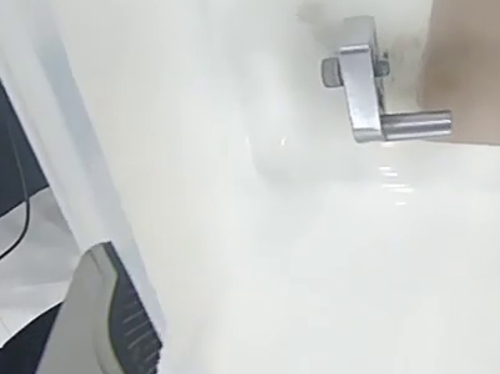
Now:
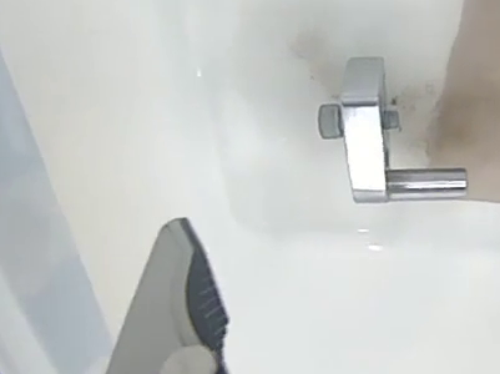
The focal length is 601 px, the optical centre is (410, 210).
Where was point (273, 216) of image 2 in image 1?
[289, 164]
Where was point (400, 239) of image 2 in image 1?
[401, 181]
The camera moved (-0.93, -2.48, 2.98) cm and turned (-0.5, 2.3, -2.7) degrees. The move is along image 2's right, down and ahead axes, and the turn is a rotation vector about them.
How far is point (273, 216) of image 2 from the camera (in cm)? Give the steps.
In image 1: (289, 164)
Lens distortion: small
With the camera's turn undone = (289, 164) rotated by (0.5, -2.3, 2.7) degrees = (266, 152)
Shift in y = 152 − 216 = -64 px
Pixels from centre = 152 − 210 = -58 px
Depth = (focal length × move down − pixels from centre × move ahead) / shift = (601 × (-2.48) − (-58) × 2.98) / (-64) = (-1490.48 − (-172.84)) / (-64) = -1317.64 / (-64) = 20.6 cm
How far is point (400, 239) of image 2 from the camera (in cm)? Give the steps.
In image 1: (401, 181)
Lens distortion: small
With the camera's turn undone = (401, 181) rotated by (0.5, -2.3, 2.7) degrees = (378, 175)
Shift in y = 175 − 239 = -64 px
Pixels from centre = 175 − 210 = -35 px
Depth = (focal length × move down − pixels from centre × move ahead) / shift = (601 × (-2.48) − (-35) × 2.98) / (-64) = (-1490.48 − (-104.3)) / (-64) = -1386.18 / (-64) = 21.7 cm
